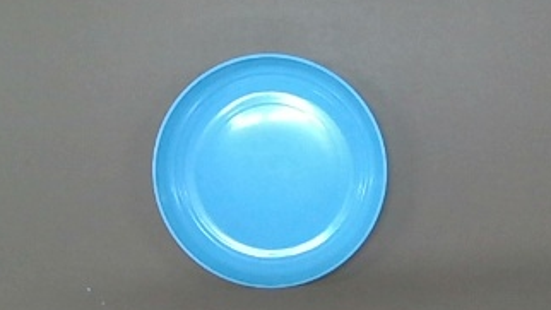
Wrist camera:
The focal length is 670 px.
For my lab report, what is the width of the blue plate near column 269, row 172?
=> 7.8 inches
